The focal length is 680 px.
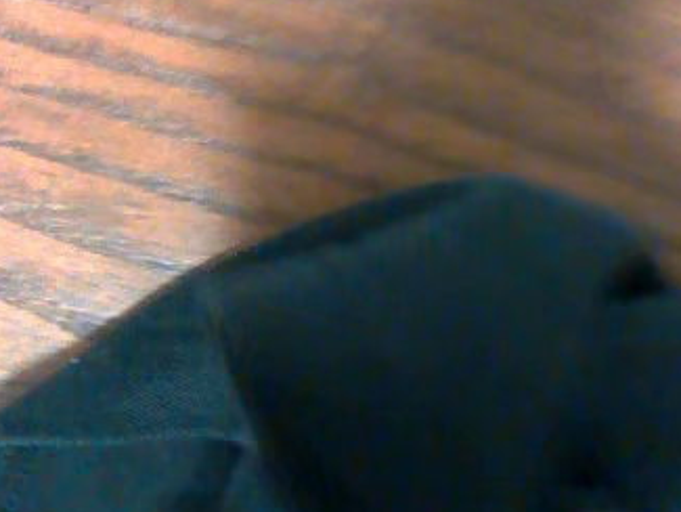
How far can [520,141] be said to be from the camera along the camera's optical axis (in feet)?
0.44

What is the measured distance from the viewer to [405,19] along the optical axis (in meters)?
0.13

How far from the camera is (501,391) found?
12.7 cm

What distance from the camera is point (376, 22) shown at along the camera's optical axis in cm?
13.4

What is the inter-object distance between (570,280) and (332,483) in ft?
0.20

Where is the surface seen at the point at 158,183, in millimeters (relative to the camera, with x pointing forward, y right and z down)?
(136, -35, -14)

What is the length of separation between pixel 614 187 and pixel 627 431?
0.159 ft

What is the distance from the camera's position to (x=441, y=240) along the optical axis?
5.05 inches

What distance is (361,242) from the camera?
130 millimetres

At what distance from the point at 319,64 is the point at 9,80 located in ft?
0.19

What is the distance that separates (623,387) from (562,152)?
0.05 metres

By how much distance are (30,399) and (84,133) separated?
0.05 m

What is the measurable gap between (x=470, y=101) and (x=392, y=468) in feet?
0.24

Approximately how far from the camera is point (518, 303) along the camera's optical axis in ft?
0.42

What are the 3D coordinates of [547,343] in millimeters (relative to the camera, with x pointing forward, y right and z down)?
(127, 40, 17)

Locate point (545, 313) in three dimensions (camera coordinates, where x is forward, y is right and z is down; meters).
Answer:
(0.127, 0.040, 0.011)

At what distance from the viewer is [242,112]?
0.14 meters

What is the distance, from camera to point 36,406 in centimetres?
13.5
